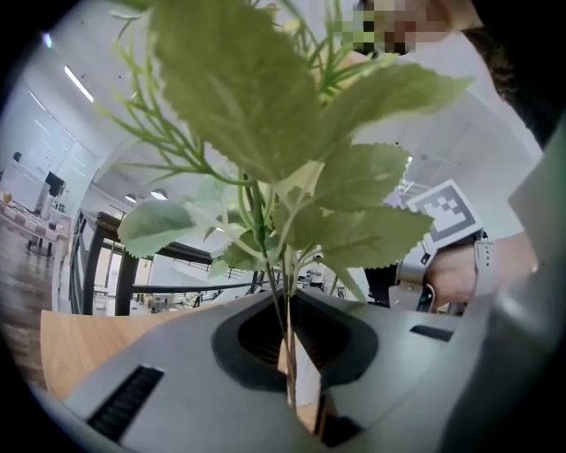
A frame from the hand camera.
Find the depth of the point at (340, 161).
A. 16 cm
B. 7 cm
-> B. 7 cm
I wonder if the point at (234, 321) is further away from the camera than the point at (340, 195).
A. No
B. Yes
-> A. No
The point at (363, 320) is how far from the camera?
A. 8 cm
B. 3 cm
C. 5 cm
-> C. 5 cm
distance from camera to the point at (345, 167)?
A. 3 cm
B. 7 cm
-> B. 7 cm
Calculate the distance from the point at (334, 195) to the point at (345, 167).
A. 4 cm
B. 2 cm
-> B. 2 cm
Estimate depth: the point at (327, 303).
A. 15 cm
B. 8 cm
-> B. 8 cm
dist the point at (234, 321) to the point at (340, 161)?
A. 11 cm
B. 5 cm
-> A. 11 cm
